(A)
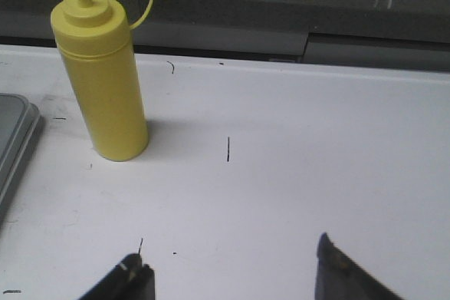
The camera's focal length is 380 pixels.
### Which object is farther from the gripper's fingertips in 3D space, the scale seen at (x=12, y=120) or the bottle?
the scale

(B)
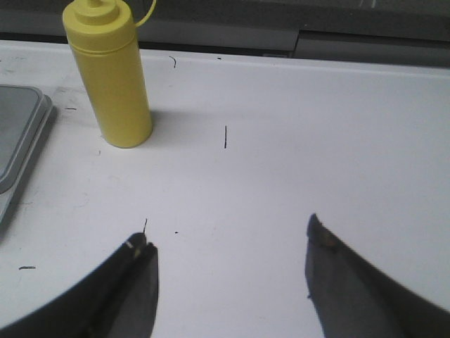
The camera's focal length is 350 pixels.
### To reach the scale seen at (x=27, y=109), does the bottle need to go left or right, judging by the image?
left

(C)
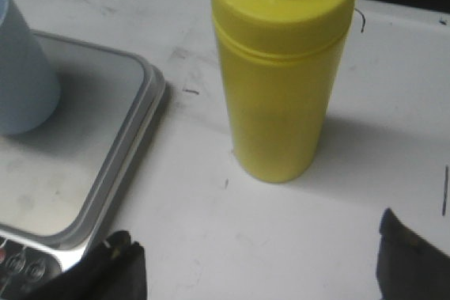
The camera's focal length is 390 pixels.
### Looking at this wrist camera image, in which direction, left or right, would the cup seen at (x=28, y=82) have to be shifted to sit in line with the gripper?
right

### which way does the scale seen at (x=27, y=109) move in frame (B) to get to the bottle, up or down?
up

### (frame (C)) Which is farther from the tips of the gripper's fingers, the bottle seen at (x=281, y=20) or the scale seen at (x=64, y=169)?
the scale

